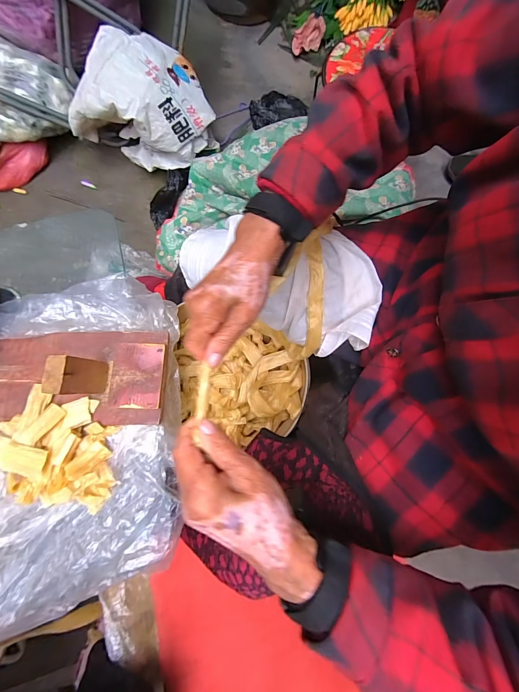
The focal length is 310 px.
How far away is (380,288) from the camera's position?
0.390 meters

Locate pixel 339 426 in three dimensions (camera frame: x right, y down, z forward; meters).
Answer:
(0.111, 0.100, 0.427)

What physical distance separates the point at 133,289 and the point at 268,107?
85.9 centimetres

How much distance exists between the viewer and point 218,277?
0.259 meters

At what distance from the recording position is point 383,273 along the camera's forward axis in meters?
0.393

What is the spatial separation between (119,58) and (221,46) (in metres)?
0.553

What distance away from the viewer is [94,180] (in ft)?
3.042

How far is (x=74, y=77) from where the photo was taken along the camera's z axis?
868 millimetres

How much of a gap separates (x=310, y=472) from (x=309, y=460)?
14mm

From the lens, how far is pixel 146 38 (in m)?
0.674

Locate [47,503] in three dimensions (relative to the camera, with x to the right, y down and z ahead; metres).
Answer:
(-0.248, 0.177, 0.405)

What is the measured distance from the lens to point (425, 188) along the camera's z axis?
881 millimetres

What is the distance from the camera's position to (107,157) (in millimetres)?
932

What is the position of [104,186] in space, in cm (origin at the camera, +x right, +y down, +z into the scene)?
(-48.7, -51.8, 93.3)

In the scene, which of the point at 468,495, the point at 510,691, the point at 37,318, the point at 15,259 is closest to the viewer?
the point at 510,691

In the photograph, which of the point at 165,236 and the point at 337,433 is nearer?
the point at 337,433

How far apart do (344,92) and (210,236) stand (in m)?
0.264

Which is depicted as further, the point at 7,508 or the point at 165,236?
the point at 165,236

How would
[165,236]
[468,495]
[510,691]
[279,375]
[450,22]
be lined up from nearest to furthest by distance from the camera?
[450,22] → [510,691] → [468,495] → [279,375] → [165,236]

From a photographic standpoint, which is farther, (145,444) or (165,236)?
(165,236)

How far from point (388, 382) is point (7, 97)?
1168mm

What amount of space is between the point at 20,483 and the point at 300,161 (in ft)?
1.498

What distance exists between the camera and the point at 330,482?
39.8 centimetres
